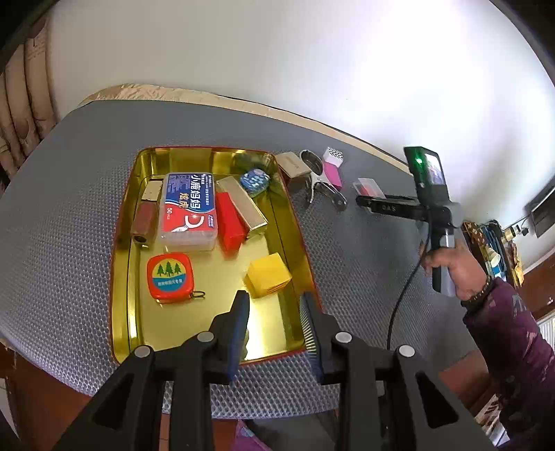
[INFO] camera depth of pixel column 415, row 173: 0.22 m
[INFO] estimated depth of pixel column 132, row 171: 0.19 m
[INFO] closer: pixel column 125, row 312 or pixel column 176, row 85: pixel column 125, row 312
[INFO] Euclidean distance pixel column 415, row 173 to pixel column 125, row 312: 0.36 m
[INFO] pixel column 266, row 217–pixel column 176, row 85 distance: 0.45 m
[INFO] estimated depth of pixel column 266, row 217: 0.26 m
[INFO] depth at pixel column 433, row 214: 0.21 m
